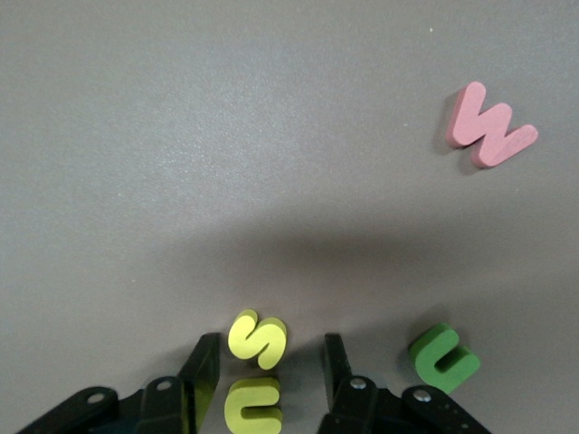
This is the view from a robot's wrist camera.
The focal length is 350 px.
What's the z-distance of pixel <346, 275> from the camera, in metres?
~0.152 metres

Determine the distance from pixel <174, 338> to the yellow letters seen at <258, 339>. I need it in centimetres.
~3.9 centimetres

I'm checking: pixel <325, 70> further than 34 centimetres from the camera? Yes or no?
No

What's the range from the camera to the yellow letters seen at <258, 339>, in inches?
~5.8 inches

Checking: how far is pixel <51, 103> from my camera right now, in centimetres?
~14.6 centimetres

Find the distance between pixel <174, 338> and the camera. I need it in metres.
~0.155 metres

